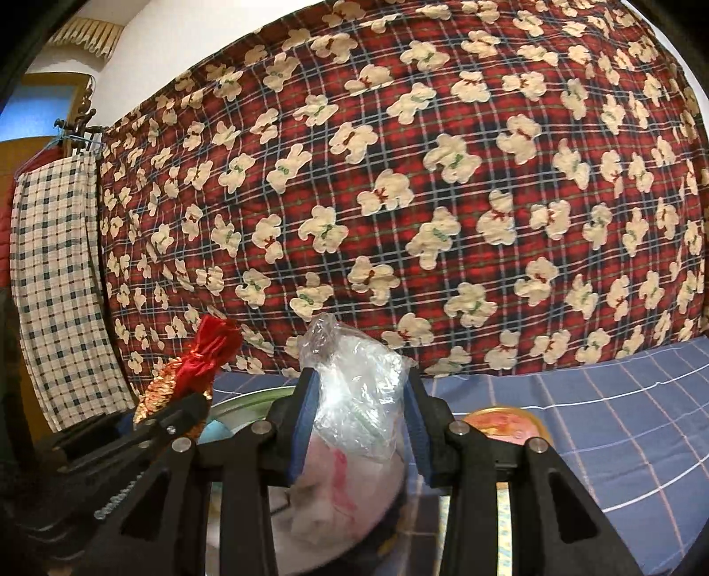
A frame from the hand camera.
> Give the depth of the spot at pixel (546, 330) relative to the camera. Measure in centimetres.
The depth is 35.8 cm.
> For the log: distance between the spot at pixel (421, 188) and the spot at pixel (469, 222), in centimetres?
It's about 7.9 cm.
> What's the length of the vector from the spot at pixel (531, 212) to the spot at pixel (546, 330), in centimetres?
Close to 18.7 cm.
> is the camera less than 14 cm away from the spot at pixel (421, 188)
No.
> How far is the spot at pixel (591, 276) from me, looking through this camera, in centimetres?
31.4 cm.
> Quick one: depth of the spot at pixel (469, 222), in centimetres?
33.3 cm, roughly.
